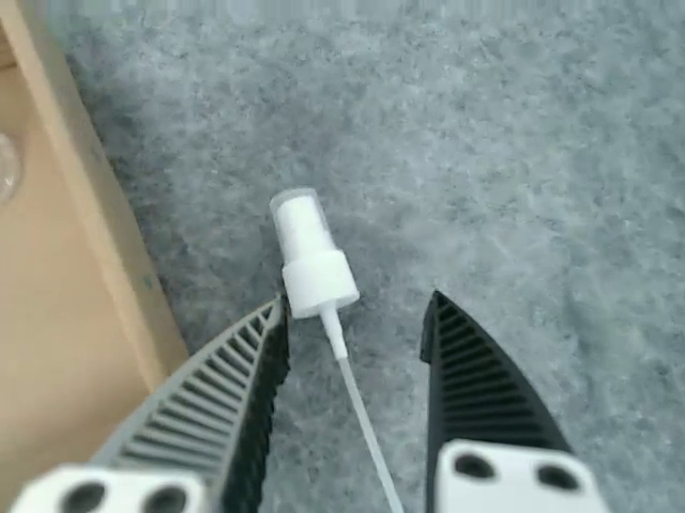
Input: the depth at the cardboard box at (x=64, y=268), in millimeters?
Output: around 181 mm
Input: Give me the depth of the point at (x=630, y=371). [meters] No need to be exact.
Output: around 0.19 m
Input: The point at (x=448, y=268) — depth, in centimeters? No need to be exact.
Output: around 19 cm
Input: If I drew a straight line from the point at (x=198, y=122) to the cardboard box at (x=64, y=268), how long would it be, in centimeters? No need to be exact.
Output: around 8 cm
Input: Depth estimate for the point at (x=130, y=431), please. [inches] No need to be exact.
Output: around 3 in
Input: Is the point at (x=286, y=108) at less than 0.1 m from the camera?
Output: no
